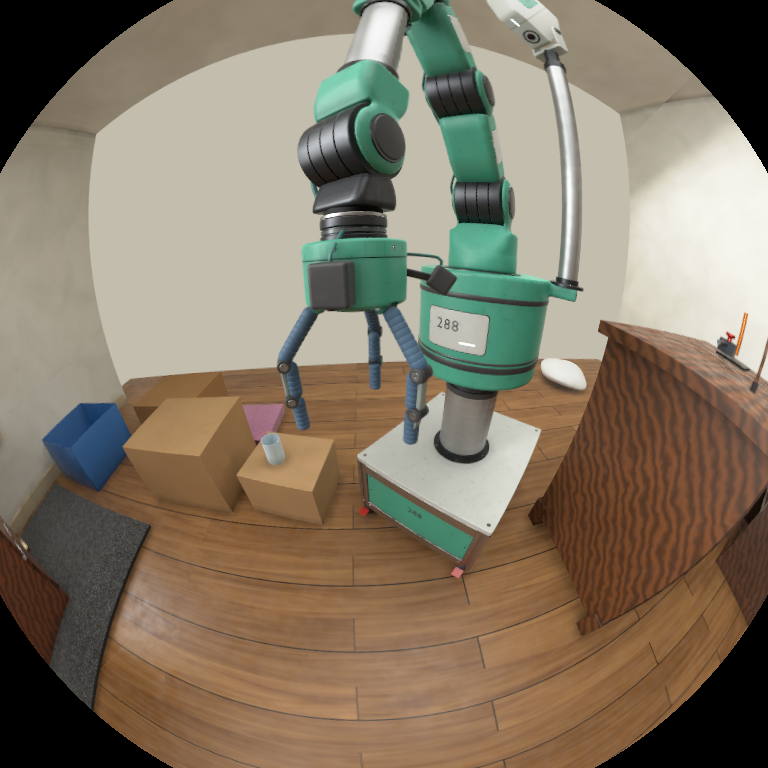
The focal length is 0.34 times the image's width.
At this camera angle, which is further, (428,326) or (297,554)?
(297,554)

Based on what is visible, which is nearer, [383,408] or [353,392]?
[383,408]

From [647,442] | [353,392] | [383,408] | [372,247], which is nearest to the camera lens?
[372,247]

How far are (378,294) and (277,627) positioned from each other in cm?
95.3

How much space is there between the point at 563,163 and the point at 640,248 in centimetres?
204.7

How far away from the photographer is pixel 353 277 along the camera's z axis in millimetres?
188

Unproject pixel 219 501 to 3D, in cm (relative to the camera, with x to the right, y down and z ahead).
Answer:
(-68.9, 49.2, 88.1)

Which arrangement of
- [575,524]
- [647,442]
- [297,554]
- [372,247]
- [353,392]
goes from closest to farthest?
[372,247] < [647,442] < [575,524] < [297,554] < [353,392]

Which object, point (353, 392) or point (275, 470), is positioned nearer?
point (275, 470)

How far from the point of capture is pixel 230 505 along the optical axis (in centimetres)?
90.9

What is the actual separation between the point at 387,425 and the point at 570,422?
121.6cm

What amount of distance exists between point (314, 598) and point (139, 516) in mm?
969

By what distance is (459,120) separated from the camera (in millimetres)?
315

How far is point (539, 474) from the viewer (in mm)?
1091

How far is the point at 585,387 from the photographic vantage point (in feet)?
5.85

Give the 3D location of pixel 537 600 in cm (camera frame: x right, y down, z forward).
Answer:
(51.8, 73.0, 56.8)

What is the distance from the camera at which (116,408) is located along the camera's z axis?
105.4cm

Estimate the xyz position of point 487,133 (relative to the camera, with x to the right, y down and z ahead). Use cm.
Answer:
(19.9, -48.3, 31.6)

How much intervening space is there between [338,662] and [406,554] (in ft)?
1.51

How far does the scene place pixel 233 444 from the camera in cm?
102.3

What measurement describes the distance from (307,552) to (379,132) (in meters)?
1.08

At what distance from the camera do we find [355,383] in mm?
1945

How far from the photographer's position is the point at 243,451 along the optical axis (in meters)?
1.11
